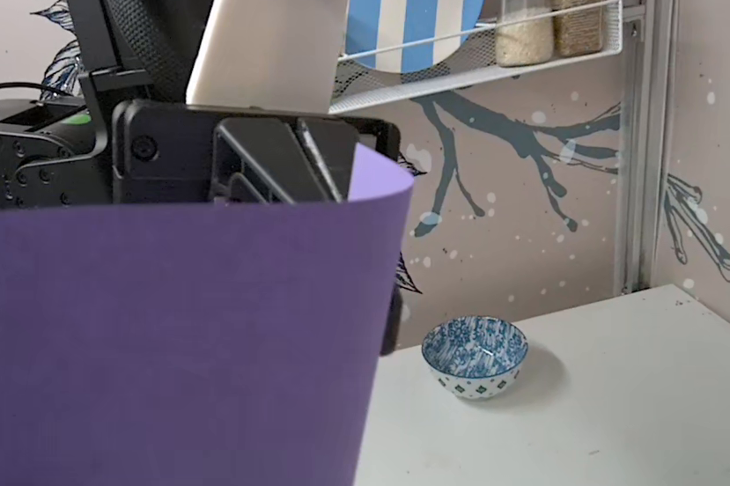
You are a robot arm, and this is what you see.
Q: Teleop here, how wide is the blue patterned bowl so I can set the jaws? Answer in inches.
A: A grasp on the blue patterned bowl requires a jaw opening of about 4.6 inches.
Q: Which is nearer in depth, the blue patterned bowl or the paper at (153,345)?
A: Looking at the blue patterned bowl and the paper at (153,345), what sits nearer the lens is the paper.
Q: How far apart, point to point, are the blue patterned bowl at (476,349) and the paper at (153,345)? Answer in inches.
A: The estimated distance from the paper at (153,345) to the blue patterned bowl at (476,349) is 27.5 inches.
